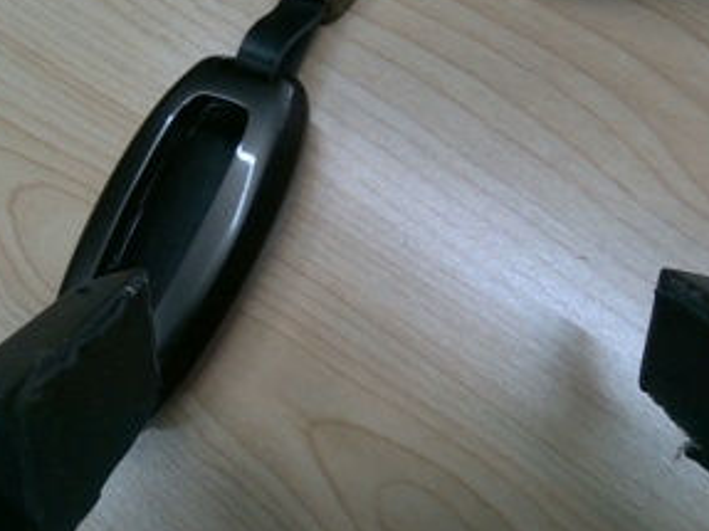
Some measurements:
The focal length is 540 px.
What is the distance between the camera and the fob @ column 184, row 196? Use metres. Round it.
0.12 metres
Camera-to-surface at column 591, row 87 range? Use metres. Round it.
0.13 metres
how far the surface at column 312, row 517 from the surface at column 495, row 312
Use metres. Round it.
0.06 metres
